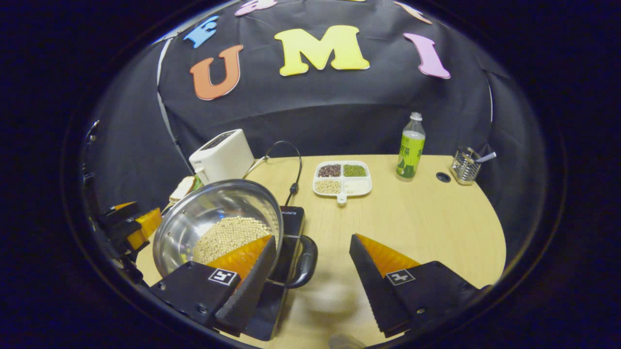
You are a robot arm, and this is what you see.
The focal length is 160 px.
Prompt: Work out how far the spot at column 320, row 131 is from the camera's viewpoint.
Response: Approximately 59.0 cm.

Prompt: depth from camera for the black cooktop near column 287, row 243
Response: Approximately 23.3 cm.

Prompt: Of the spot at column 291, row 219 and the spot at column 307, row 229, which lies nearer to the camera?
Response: The spot at column 291, row 219.

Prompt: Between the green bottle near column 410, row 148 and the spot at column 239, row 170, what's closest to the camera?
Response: The green bottle near column 410, row 148.

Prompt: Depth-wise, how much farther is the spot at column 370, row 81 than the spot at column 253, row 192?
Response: Approximately 17.0 cm.

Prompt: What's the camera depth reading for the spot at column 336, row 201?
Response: Approximately 37.3 cm.

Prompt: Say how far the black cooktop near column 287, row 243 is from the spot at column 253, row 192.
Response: Approximately 12.1 cm.

